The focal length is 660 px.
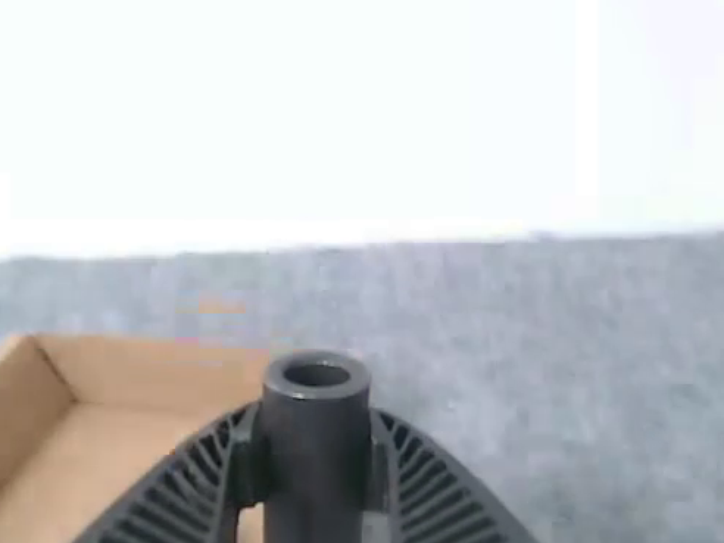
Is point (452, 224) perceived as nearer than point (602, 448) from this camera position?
No

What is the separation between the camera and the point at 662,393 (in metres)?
0.28

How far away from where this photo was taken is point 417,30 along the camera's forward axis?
294 mm

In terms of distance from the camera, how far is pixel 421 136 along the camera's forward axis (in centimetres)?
32.9

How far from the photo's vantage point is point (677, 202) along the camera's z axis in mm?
352

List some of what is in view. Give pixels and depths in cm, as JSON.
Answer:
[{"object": "sleeve", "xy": [311, 495], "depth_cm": 11.2}]

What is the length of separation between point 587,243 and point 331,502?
27.5 cm

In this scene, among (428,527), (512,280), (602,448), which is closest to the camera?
(428,527)

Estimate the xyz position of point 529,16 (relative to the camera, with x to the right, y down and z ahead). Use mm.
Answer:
(72, -109, 290)

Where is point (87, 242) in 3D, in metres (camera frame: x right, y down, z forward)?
(-0.161, -0.017, 0.389)

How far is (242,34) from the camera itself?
0.976 feet

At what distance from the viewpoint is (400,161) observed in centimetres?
33.9

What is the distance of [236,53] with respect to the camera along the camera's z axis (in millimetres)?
304

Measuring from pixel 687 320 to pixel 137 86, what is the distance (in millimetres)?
280

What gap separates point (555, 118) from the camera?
1.058 feet

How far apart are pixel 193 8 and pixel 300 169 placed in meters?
0.09

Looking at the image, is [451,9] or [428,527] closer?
[428,527]

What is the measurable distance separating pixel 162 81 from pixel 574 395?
23.3 cm
